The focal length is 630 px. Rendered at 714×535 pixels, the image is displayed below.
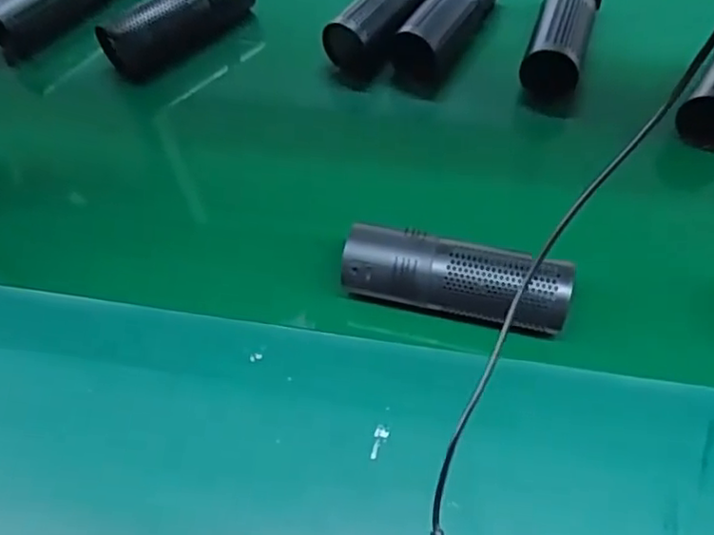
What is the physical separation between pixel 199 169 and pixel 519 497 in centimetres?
58.2

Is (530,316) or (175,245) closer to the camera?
(530,316)

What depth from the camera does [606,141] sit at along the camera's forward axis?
62.6 cm

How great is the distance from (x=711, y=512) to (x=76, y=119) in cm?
67.7

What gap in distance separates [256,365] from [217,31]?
419 mm

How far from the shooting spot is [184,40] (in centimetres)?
68.8

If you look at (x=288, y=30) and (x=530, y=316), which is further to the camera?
(x=288, y=30)

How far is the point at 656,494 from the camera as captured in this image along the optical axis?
1.260 ft

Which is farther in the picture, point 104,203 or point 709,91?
point 104,203

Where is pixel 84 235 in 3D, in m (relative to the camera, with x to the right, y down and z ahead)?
(-0.311, -0.036, 0.740)

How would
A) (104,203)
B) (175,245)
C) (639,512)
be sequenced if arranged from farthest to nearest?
1. (175,245)
2. (104,203)
3. (639,512)

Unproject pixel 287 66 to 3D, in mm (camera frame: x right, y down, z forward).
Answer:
(-84, -244, 788)

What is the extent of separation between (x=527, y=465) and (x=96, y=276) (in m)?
0.574

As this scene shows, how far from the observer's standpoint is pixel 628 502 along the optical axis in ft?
1.250

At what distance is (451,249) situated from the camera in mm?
452

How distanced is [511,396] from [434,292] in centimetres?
9.2

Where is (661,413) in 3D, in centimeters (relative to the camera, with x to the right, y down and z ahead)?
(20.2, 9.7, 41.0)

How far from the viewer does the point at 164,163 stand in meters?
0.780

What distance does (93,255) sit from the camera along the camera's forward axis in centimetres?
75.8

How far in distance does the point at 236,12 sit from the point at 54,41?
0.695ft

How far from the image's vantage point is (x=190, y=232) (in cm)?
83.4

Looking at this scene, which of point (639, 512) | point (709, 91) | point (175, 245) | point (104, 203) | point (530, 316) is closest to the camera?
point (639, 512)

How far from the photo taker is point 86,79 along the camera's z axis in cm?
69.3
